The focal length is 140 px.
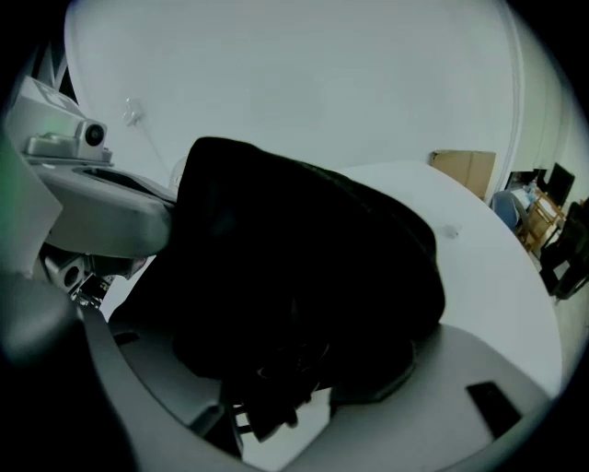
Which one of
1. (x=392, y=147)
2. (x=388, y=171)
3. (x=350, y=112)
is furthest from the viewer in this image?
(x=392, y=147)

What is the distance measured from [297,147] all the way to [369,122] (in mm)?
250

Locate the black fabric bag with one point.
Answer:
(304,231)

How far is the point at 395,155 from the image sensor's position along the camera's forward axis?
15.79 inches

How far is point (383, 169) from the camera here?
0.890 ft

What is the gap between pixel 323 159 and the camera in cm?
43.2

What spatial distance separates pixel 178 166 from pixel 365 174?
49.0cm

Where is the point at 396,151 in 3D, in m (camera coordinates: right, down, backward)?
(0.372, -0.296, -0.392)

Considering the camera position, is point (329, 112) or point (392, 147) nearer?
point (329, 112)

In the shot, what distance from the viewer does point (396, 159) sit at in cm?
41.0

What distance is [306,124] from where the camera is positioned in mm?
360

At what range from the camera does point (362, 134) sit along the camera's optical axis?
0.37m

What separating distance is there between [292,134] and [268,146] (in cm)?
8.6

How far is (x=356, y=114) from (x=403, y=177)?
27.2cm

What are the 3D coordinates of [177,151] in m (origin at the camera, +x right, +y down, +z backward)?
(-0.437, -0.309, -0.389)

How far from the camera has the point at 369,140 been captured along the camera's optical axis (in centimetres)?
37.9

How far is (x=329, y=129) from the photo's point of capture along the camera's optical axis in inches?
14.41
